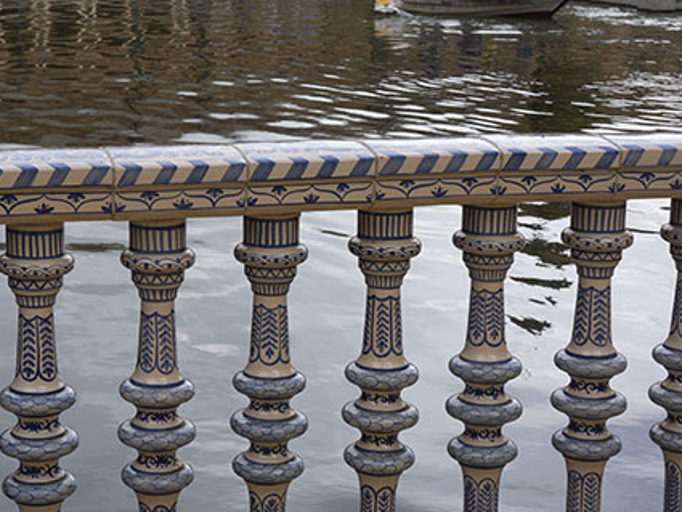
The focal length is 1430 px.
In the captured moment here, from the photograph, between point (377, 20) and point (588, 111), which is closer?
point (588, 111)

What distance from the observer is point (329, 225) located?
32.1ft

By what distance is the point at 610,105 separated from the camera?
51.9 feet

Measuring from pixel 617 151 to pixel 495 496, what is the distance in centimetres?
68

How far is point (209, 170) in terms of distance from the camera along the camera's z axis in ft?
7.73

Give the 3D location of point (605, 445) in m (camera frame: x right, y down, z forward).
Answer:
(0.50, 0.36, 2.74)

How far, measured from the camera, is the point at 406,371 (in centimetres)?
258

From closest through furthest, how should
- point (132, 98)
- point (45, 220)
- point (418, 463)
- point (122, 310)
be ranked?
point (45, 220), point (418, 463), point (122, 310), point (132, 98)

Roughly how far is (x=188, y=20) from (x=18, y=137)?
1176 centimetres

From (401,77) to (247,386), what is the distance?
15.5 meters

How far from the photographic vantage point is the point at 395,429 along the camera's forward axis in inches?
102

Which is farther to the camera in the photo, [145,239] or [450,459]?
[450,459]

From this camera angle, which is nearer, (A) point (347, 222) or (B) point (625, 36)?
(A) point (347, 222)

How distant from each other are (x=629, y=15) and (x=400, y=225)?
83.1ft

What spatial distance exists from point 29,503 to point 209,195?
62cm

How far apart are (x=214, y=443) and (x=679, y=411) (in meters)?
2.84

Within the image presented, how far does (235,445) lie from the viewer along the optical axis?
532cm

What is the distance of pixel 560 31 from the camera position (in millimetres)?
23651

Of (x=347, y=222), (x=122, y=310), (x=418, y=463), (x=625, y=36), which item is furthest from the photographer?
(x=625, y=36)

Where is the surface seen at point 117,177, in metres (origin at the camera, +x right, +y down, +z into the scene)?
(-0.36, -0.13, 2.31)

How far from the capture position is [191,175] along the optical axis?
2.34 meters

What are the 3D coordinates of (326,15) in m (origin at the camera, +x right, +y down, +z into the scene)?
(-0.26, -4.36, 25.77)

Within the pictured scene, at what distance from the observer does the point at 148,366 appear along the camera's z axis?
249cm
